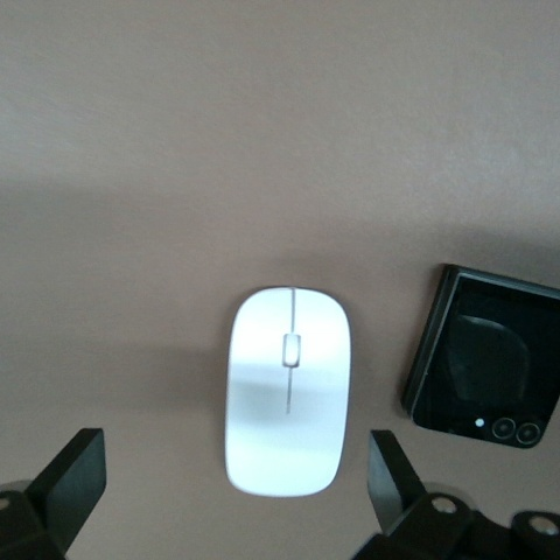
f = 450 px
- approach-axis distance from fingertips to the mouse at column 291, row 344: 47 mm.
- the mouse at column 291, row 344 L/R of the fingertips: Right.
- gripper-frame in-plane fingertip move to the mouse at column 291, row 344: Right 22 mm, up 31 mm.
